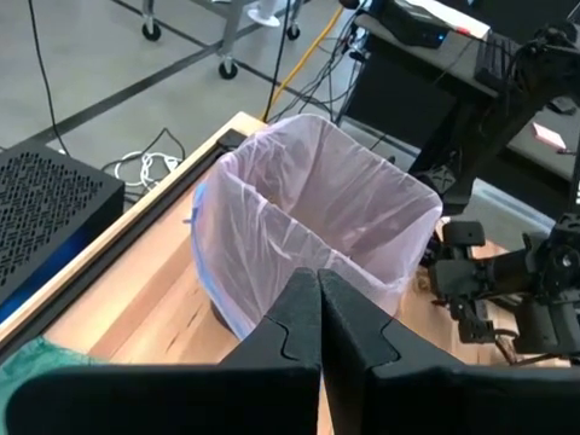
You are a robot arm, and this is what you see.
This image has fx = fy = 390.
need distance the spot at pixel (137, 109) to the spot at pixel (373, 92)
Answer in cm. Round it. 146
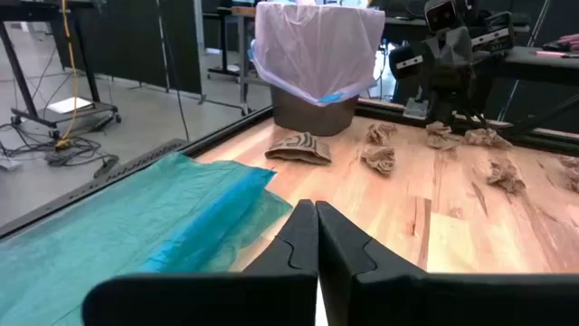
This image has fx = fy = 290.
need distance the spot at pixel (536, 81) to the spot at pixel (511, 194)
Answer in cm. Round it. 70
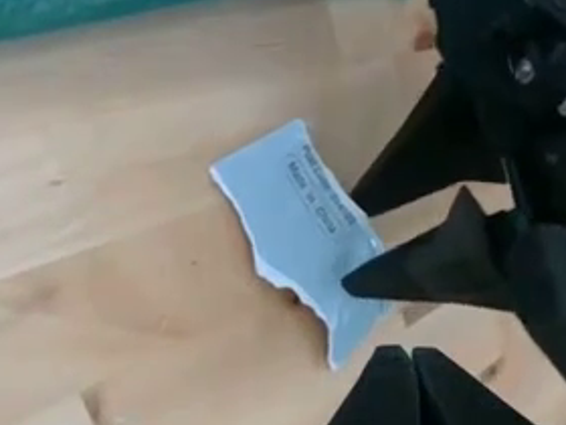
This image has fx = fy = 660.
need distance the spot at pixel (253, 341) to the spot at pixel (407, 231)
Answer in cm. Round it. 11
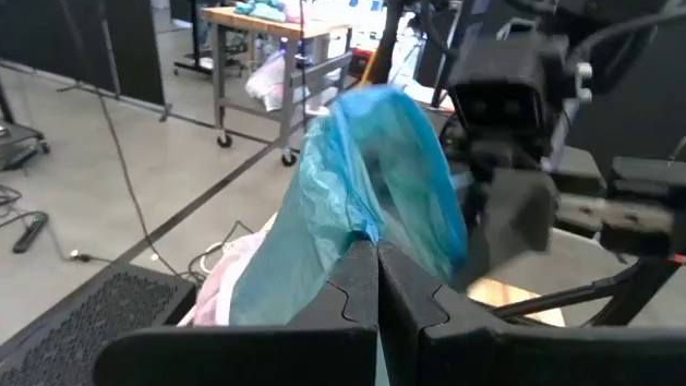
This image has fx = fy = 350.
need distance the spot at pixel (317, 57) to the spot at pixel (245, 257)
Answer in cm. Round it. 243
